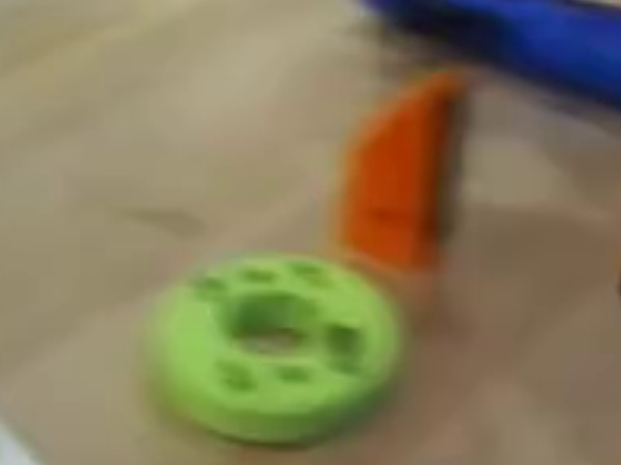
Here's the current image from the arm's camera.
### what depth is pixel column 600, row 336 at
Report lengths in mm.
469

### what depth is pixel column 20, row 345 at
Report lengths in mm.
455

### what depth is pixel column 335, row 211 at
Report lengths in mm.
535

